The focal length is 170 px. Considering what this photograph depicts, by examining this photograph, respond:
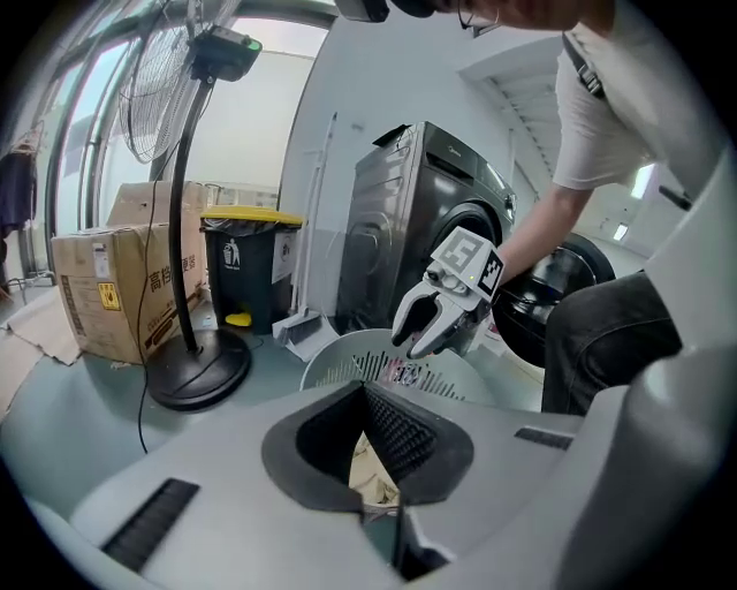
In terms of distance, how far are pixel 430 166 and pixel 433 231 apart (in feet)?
0.540

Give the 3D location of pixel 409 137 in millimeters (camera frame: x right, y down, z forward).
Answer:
(117, -420, 365)

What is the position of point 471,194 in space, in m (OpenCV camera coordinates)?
(0.307, -0.292, 0.420)

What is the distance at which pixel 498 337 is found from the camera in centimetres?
97.8

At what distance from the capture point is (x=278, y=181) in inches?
38.36

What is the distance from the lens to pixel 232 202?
0.909 meters

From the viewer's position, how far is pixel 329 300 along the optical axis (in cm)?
93.1

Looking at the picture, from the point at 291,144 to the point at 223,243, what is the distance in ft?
2.146

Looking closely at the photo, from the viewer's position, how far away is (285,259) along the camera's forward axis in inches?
29.30

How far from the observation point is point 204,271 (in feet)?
2.664

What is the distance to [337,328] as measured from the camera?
0.884 meters

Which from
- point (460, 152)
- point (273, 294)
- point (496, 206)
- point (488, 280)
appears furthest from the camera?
point (273, 294)

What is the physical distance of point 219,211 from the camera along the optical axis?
493 millimetres

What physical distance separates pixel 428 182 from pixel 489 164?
28.9cm

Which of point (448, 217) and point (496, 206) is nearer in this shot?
point (448, 217)

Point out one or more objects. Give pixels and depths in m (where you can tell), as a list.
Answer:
- dustpan (305,327): 0.749 m
- yellow-lidded bin (242,266): 0.601 m
- fan stand (195,370)
- dark washing machine (420,219): 0.407 m
- cardboard box (108,288)

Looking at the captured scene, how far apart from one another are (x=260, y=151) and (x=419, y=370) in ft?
4.868
